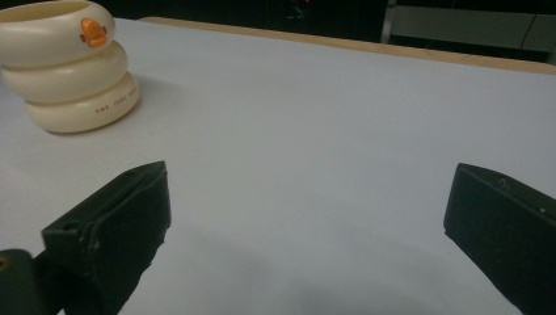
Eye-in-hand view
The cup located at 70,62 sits 0.24 m from the camera.
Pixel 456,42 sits 1.49 m from the camera.
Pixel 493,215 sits 0.07 m from the camera.
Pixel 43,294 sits 0.05 m from the camera.
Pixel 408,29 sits 1.55 m from the camera.
